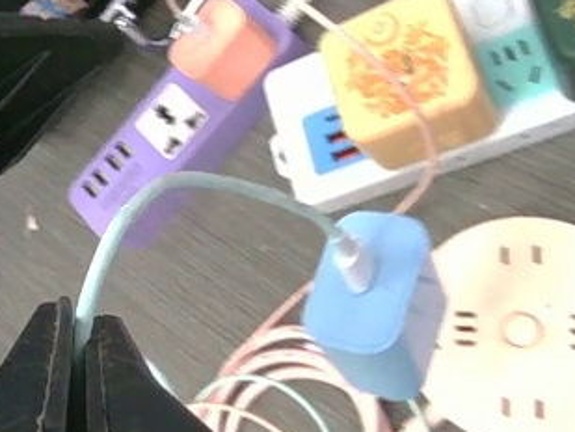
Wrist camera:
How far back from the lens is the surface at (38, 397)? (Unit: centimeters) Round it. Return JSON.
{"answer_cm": 9}
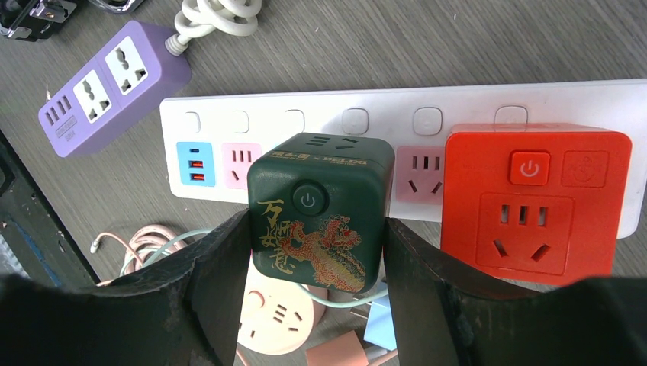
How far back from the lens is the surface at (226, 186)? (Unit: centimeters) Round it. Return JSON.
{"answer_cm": 25}
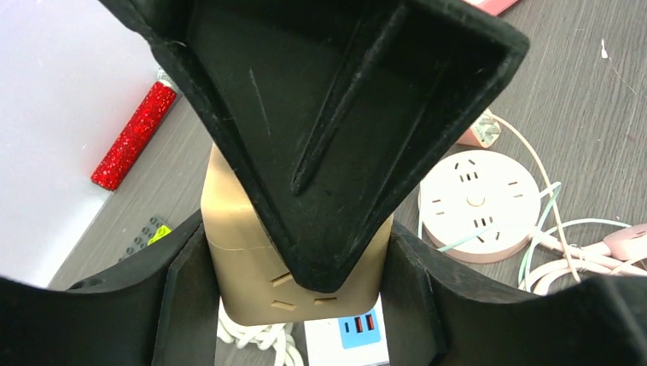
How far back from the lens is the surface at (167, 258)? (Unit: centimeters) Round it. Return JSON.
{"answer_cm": 9}
